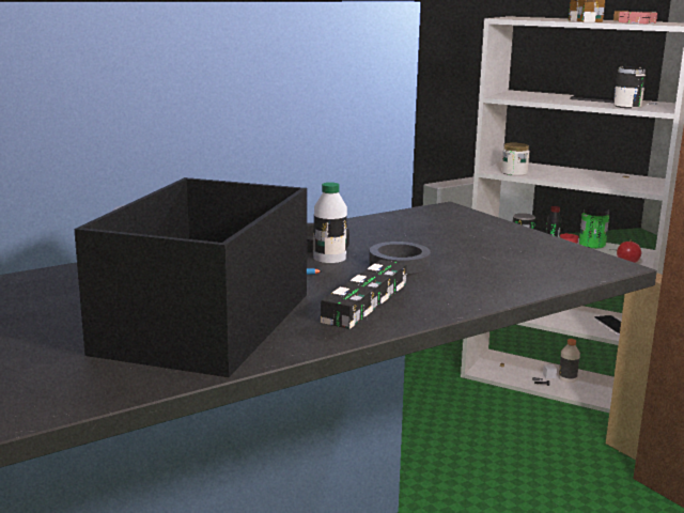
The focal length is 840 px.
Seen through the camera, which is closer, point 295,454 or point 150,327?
point 150,327

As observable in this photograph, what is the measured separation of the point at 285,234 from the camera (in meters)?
1.182

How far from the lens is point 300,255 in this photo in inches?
49.51

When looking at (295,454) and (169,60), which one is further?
(295,454)

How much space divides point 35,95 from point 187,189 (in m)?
0.385

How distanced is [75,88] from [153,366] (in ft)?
2.201

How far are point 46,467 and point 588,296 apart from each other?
109.2 centimetres

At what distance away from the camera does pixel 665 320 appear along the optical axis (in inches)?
89.33

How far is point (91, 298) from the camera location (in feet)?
3.463

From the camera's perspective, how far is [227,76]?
166.4 centimetres

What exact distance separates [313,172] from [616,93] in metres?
1.215

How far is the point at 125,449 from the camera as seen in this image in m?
1.764

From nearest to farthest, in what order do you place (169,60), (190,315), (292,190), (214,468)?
(190,315)
(292,190)
(169,60)
(214,468)

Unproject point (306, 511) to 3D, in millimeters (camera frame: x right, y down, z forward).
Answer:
(-89, 633, 2096)

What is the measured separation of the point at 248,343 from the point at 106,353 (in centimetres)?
18.0

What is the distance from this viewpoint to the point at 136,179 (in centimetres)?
161.7

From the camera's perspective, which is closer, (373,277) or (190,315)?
(190,315)

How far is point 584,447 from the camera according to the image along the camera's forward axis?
261.8 centimetres

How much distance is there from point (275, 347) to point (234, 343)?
91 millimetres

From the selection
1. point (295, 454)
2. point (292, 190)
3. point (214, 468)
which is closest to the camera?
point (292, 190)

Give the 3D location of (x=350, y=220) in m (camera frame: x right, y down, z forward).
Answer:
(0.016, -0.073, 1.713)

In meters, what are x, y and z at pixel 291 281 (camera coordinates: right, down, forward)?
(-0.074, 0.036, 1.226)

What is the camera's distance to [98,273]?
1.041m
